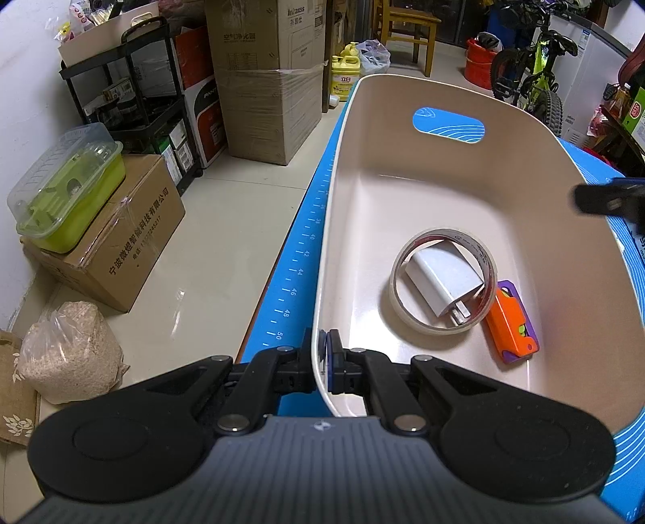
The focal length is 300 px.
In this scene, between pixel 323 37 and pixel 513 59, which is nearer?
pixel 323 37

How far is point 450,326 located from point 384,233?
10.8 cm

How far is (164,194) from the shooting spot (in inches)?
30.56

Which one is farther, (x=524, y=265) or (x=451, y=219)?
(x=451, y=219)

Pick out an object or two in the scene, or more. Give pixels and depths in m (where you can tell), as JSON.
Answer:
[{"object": "white charger", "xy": [440, 278], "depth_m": 0.218}, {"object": "green lidded container", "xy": [69, 190]}, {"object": "black shelf rack", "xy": [139, 92], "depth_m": 0.638}, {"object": "bicycle", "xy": [536, 77], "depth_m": 0.701}, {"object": "tape roll", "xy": [397, 290]}, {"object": "beige bin", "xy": [351, 169]}]

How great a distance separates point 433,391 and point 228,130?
1.123 m

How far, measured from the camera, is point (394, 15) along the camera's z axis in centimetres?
134.9

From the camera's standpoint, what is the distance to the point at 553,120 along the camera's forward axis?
1.691 ft

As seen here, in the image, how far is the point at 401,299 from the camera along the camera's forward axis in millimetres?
242

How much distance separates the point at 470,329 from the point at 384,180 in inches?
7.44

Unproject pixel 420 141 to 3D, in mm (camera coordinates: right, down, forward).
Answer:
(106, -135, 299)

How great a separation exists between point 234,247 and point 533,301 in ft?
2.524

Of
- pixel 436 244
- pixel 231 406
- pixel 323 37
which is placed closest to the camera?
pixel 231 406

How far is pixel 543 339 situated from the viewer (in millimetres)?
206

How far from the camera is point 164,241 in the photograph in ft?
2.689

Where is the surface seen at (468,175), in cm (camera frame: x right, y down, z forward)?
(16.9, -10.3, 31.1)

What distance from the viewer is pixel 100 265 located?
22.65 inches

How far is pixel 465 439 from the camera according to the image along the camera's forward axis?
47mm
